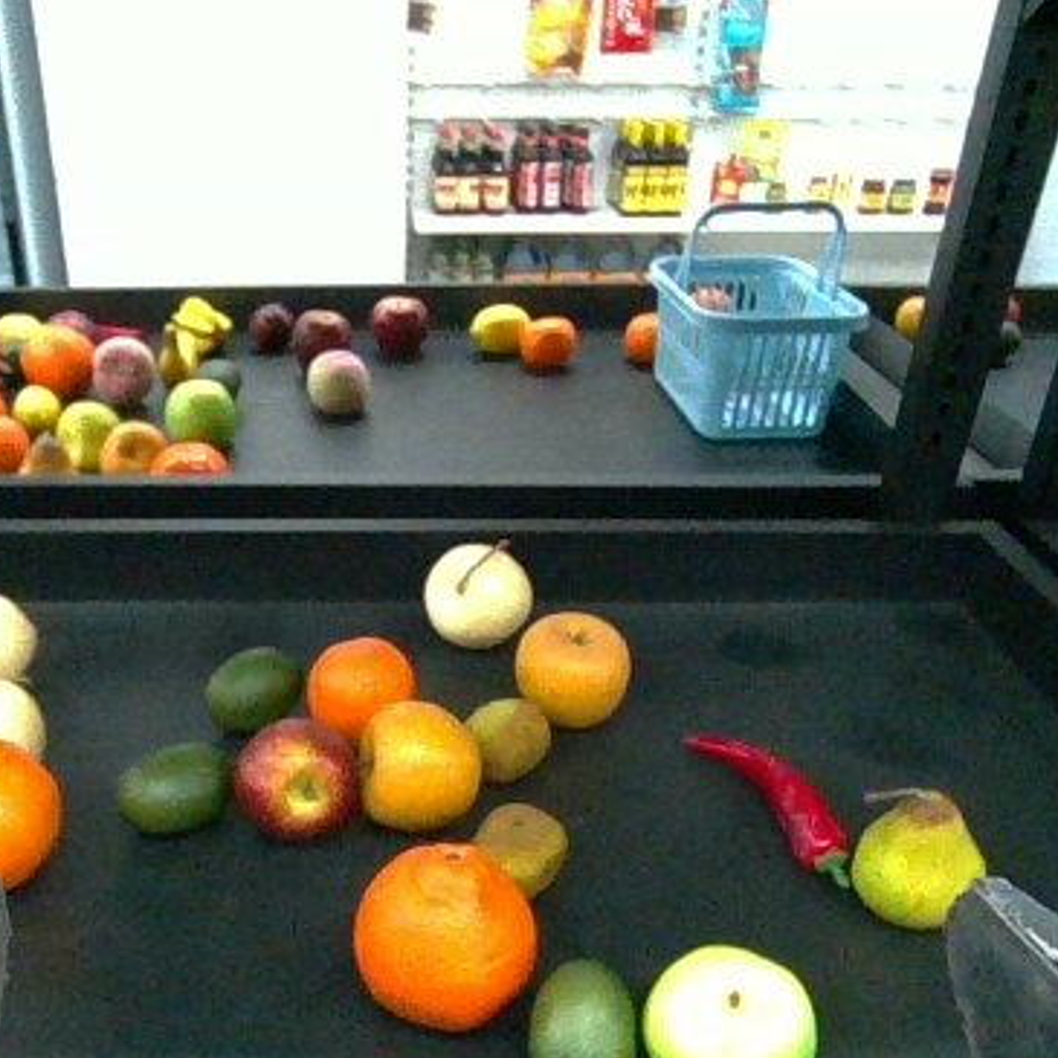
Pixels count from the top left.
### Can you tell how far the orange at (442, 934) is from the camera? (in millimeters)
Approximately 602 mm.

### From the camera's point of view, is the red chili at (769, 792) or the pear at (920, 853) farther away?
The red chili.

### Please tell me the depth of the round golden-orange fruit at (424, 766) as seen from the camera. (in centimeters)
Approximately 75.4 cm.

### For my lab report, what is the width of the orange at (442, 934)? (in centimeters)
Approximately 9.8 cm.

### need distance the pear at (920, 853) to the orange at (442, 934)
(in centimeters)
Approximately 29.5 cm.

